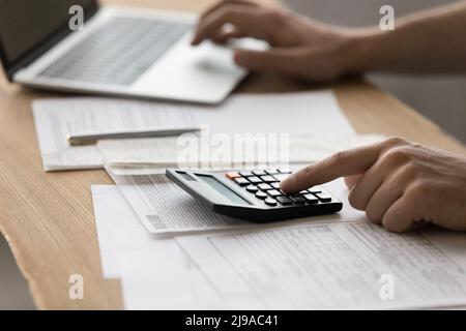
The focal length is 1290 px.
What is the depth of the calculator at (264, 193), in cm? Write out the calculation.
Edge pixels: (165, 171), (342, 208)
Real size across the view ≈ 16.9 cm
Size in the image = √((342 − 165)² + (208 − 171)²) = 181 px
Depth = focal length × real size ÷ size in the image = 1290 × 16.9 ÷ 181 = 120.4 cm
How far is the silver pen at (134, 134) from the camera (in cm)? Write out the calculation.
Edge pixels: (67, 140), (201, 128)
Real size across the view ≈ 14.2 cm
Size in the image = √((201 − 67)² + (140 − 128)²) = 135 px
Depth = focal length × real size ÷ size in the image = 1290 × 14.2 ÷ 135 = 135.7 cm
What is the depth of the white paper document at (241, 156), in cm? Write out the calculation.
Edge pixels: (99, 152), (385, 138)
Real size across the view ≈ 30.0 cm
Size in the image = √((385 − 99)² + (152 − 138)²) = 286 px
Depth = focal length × real size ÷ size in the image = 1290 × 30.0 ÷ 286 = 135.3 cm
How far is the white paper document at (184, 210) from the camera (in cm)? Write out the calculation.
Edge pixels: (106, 171), (254, 224)
Real size across the view ≈ 14.7 cm
Size in the image = √((254 − 106)² + (224 − 171)²) = 157 px
Depth = focal length × real size ÷ size in the image = 1290 × 14.7 ÷ 157 = 120.8 cm
